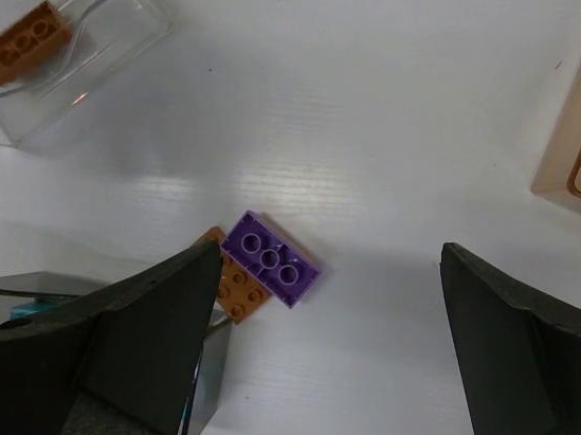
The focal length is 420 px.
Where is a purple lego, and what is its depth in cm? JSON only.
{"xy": [258, 250], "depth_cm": 27.2}
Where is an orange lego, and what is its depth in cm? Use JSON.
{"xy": [33, 40], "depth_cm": 29.2}
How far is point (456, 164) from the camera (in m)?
0.284
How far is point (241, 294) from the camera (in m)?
0.283
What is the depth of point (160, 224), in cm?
29.8
